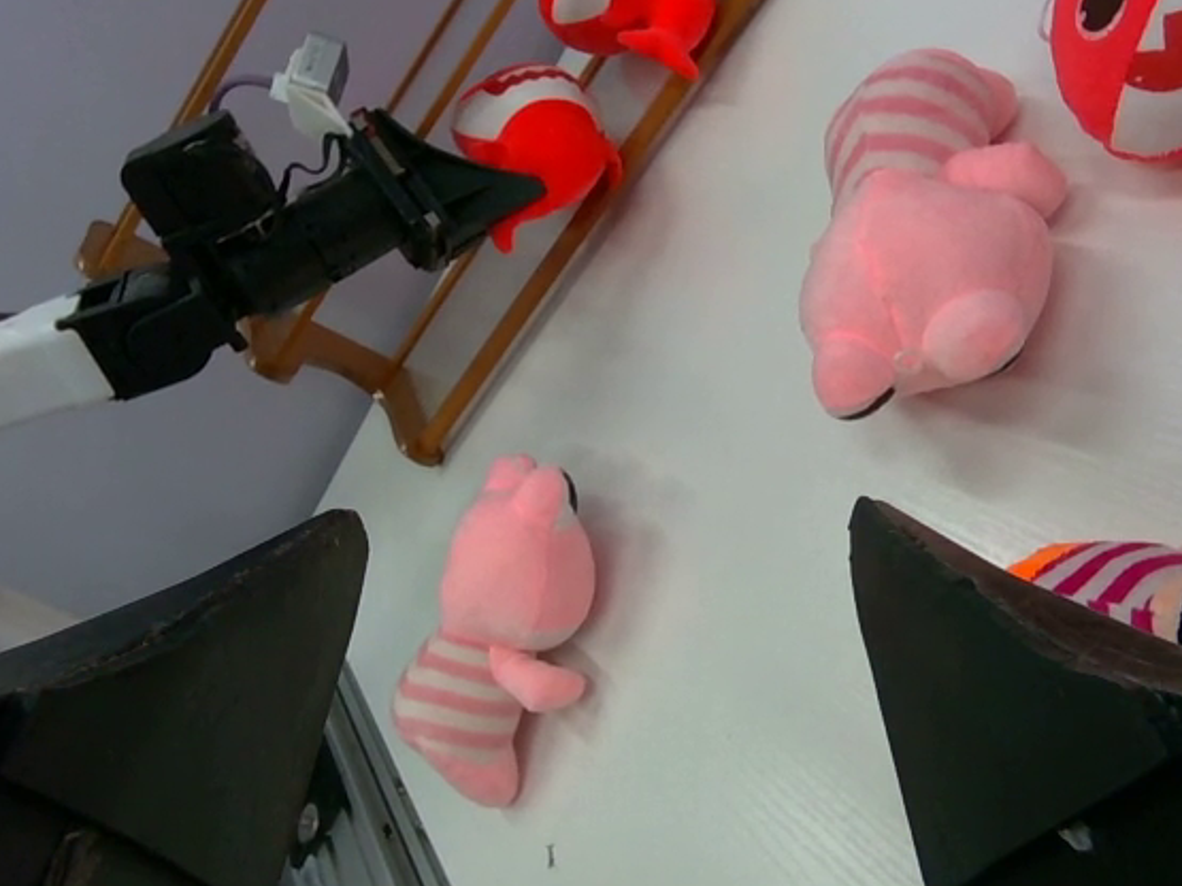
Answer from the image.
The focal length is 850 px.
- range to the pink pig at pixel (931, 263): 33.2 cm.
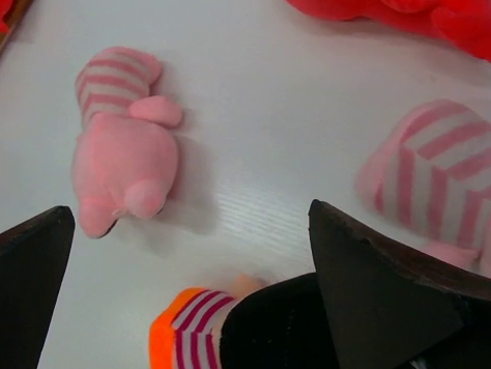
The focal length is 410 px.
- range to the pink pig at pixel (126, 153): 35.8 cm.
